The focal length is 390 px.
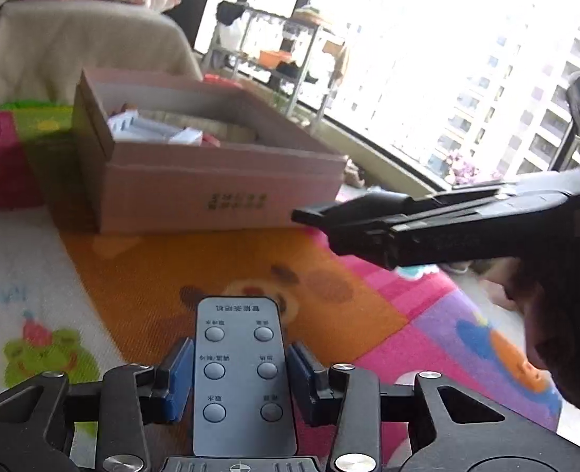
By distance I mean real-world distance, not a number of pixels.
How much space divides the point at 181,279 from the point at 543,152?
2.26 meters

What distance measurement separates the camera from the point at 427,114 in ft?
7.45

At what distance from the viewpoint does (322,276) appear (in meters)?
0.29

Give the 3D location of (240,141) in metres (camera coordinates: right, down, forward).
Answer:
(-0.051, -0.101, 0.411)

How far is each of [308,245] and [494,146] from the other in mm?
2208

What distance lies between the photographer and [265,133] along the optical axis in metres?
0.42

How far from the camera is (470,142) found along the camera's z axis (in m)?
2.17

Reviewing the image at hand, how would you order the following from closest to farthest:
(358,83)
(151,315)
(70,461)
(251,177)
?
(70,461)
(151,315)
(251,177)
(358,83)

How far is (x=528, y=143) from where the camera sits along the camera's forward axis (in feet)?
6.30

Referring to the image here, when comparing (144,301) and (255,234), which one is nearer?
(144,301)

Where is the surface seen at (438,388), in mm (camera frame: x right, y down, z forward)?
(37, 36, 87)

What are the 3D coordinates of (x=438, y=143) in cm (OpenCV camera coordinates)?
(92.7, -56.9, 227.5)

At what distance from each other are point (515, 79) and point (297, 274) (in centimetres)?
229.4

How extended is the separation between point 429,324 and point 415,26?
95.75 inches

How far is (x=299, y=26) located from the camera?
2156mm

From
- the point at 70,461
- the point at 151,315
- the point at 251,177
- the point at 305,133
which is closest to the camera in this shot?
the point at 70,461

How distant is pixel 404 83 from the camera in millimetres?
2294

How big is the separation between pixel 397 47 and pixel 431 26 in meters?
0.28

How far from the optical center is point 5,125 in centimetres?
31.6

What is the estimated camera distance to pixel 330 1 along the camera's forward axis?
2.37 m

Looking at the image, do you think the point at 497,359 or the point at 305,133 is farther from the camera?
the point at 305,133

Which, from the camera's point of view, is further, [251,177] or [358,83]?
[358,83]

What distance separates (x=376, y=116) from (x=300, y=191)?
229.2 centimetres
